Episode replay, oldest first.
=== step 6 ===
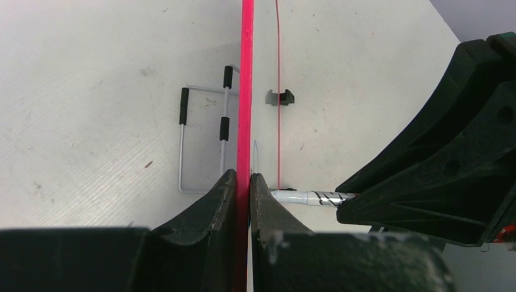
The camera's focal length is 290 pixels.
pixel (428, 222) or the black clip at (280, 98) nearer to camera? pixel (428, 222)
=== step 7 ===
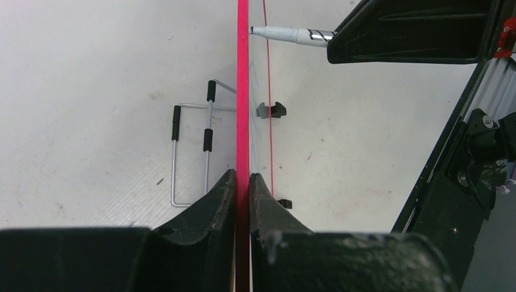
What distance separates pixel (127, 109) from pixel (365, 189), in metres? 0.411 metres
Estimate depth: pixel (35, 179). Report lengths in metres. 0.357 metres
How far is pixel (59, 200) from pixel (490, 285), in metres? 0.731 metres
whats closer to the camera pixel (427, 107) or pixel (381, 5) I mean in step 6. pixel (427, 107)
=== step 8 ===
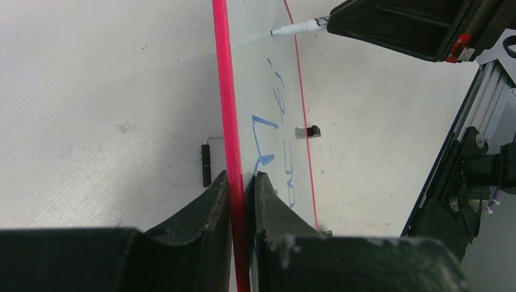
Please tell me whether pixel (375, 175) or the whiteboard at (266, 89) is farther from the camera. pixel (375, 175)
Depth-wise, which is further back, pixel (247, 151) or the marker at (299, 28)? the marker at (299, 28)
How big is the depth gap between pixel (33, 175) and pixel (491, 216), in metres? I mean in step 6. 0.181 metres
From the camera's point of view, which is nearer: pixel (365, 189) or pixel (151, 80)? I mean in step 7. pixel (151, 80)
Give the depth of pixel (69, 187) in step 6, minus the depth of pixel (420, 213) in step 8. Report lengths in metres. -0.176 metres
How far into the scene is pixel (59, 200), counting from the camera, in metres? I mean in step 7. 0.360 metres
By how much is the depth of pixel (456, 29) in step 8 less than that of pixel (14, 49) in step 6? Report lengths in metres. 0.158 metres
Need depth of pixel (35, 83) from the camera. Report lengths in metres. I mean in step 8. 0.297 metres
